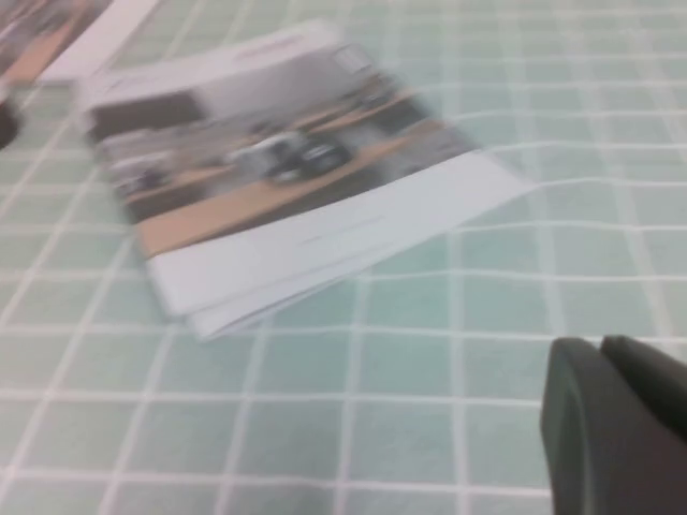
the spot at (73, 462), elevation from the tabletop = 0.0 centimetres
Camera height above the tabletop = 24.7 centimetres
